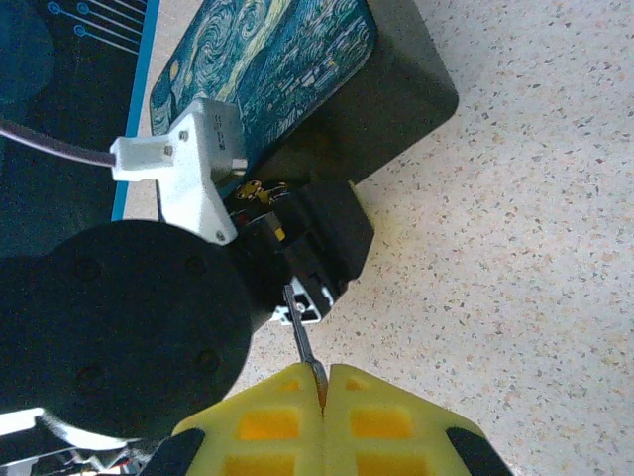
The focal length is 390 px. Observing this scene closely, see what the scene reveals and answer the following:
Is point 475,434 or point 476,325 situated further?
point 476,325

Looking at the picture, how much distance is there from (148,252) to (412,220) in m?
0.18

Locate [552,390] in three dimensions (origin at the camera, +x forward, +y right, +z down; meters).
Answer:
(0.185, 0.113, 0.071)

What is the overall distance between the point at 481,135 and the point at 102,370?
0.22 m

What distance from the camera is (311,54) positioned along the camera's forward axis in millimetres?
197

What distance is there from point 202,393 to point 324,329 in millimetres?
200

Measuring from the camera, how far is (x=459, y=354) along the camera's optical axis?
0.22 metres

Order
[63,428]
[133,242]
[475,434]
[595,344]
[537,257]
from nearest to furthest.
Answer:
[475,434] < [63,428] < [133,242] < [595,344] < [537,257]

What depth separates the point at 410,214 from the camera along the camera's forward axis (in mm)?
252

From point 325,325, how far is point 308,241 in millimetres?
115

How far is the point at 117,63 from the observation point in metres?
0.71

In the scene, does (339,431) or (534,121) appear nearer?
(339,431)

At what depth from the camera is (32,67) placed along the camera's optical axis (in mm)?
632

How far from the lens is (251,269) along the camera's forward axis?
195 millimetres

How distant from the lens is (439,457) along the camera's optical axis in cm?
5.6

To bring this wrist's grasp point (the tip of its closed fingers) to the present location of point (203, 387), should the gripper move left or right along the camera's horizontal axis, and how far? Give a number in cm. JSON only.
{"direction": "left", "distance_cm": 3.3}

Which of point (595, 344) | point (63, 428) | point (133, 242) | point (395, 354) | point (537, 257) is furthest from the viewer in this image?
point (395, 354)

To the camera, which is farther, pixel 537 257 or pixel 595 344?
pixel 537 257

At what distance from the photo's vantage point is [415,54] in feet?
0.65

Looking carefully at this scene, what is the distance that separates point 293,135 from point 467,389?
16.8 centimetres

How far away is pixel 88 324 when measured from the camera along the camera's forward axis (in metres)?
0.09

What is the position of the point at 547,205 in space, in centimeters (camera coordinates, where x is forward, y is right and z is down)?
(19.4, 11.5, -1.8)

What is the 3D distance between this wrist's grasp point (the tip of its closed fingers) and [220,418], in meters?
0.03

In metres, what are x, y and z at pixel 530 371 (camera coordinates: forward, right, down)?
(0.192, 0.106, 0.065)

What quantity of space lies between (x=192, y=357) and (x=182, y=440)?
0.151 feet

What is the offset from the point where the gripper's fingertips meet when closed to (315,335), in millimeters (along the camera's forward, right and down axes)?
(212, -4, 39)

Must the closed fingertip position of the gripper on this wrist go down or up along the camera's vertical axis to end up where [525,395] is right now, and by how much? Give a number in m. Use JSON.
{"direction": "down", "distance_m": 0.042}
